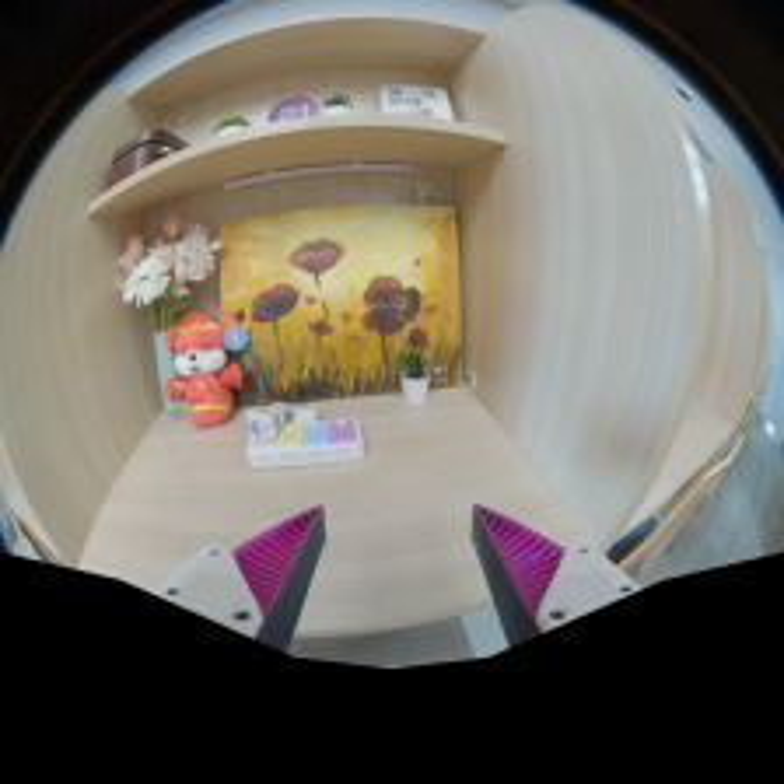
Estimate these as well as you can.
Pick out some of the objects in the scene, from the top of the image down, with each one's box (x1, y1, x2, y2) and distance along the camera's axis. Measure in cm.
poppy flower painting: [220, 203, 462, 406]; 57.9 cm
pink and white flower bouquet: [116, 214, 220, 332]; 42.6 cm
red plush bear toy: [164, 312, 242, 430]; 51.3 cm
small potted plant: [399, 329, 430, 402]; 60.6 cm
blue flower vase: [154, 332, 186, 420]; 50.2 cm
white pill organizer box: [245, 416, 364, 469]; 44.8 cm

